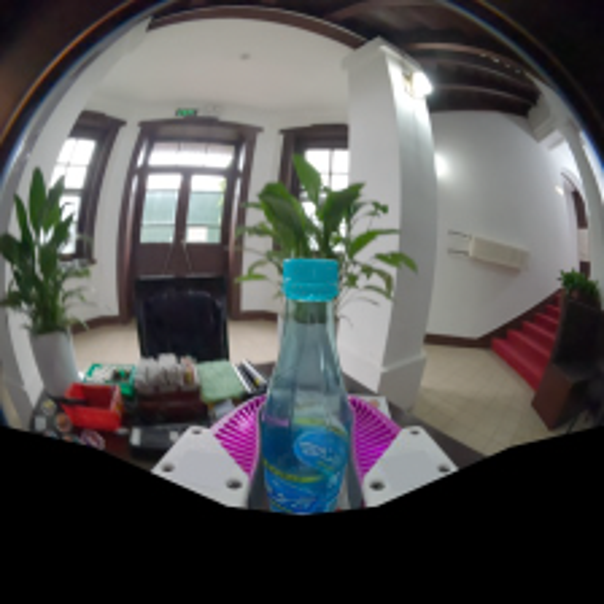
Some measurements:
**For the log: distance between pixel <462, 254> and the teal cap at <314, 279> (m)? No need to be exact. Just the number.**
3.3

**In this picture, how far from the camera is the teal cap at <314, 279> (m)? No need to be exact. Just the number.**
0.1

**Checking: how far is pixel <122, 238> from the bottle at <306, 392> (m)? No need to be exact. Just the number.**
3.5

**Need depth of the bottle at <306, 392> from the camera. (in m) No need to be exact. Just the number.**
0.1

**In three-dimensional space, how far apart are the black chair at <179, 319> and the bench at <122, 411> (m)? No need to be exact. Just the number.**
0.5

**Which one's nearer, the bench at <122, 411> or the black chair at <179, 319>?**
bench

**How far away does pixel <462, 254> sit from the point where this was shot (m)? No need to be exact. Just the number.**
2.6

